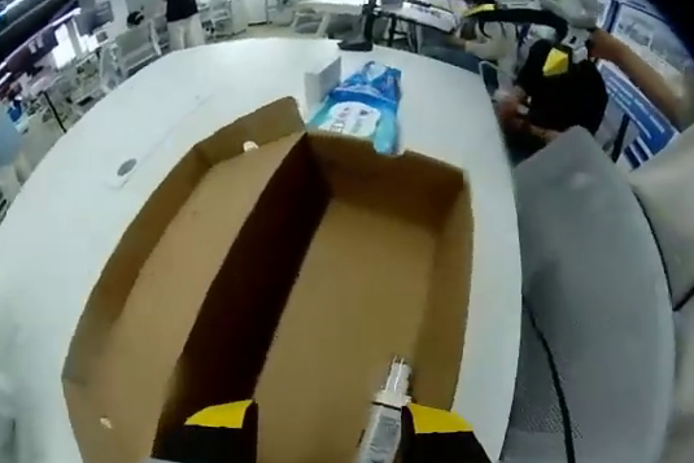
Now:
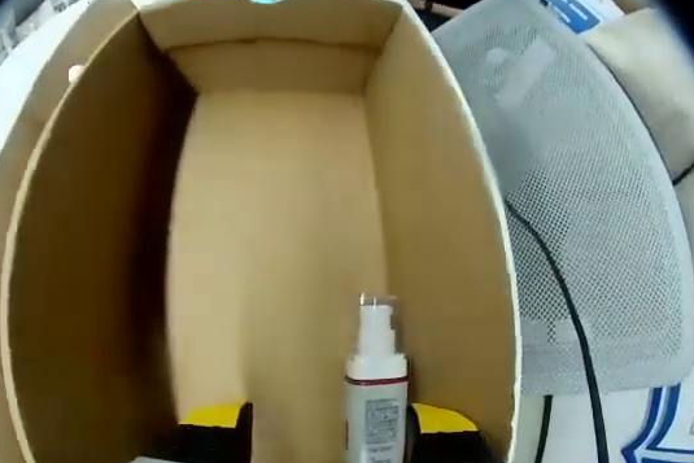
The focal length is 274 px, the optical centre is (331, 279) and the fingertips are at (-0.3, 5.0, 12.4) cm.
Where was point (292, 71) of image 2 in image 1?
[395, 203]
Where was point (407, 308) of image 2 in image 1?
[421, 371]
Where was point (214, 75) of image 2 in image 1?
[344, 186]
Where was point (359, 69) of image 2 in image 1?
[438, 213]
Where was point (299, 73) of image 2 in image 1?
[398, 205]
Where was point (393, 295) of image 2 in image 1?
[416, 364]
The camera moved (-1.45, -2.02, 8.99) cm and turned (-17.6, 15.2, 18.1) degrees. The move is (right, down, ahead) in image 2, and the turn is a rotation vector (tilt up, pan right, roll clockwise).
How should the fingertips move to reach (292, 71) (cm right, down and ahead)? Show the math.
In image 1: (395, 203)
Lens distortion: too large to triangulate
Estimated depth ≈ 14.6 cm
Right of the camera ≈ -2.6 cm
Down from the camera ≈ -14.2 cm
Offset = (right, down, depth) − fingertips = (-2.6, -14.2, 14.6) − (-0.3, 5.0, 12.4) = (-2.3, -19.2, 2.2) cm
Would the fingertips close on that exact spot? no
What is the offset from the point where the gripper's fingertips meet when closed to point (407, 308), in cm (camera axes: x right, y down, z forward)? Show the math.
In image 1: (421, 371)
Lens distortion: too large to triangulate
Estimated depth ≈ 13.2 cm
Right of the camera = (x − centre x) × depth ÷ focal length = (407 − 331) × 13.2 ÷ 274 = 3.7 cm
Down from the camera = (y − centre y) × depth ÷ focal length = (308 − 279) × 13.2 ÷ 274 = 1.4 cm
Offset = (right, down, depth) − fingertips = (3.7, 1.4, 13.2) − (-0.3, 5.0, 12.4) = (4.0, -3.6, 0.8) cm
Would the fingertips close on that exact spot? no
